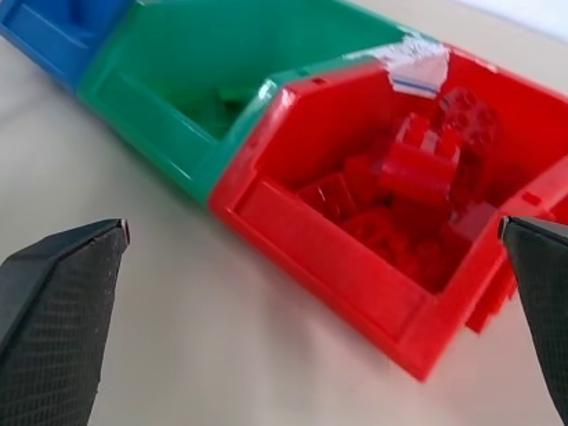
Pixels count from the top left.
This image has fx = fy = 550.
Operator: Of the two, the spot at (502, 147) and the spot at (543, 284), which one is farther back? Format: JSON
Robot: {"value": "spot at (502, 147)"}
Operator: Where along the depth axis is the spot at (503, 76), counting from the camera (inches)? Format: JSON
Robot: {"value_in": 11.7}
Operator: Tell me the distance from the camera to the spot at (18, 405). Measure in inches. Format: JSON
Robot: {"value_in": 2.5}
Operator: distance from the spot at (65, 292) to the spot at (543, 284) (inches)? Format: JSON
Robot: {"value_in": 2.8}
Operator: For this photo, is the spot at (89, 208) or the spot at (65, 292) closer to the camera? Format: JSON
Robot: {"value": "spot at (65, 292)"}
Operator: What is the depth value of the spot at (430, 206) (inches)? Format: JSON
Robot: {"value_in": 9.8}
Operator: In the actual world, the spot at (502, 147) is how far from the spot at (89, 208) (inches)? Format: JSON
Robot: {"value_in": 8.7}
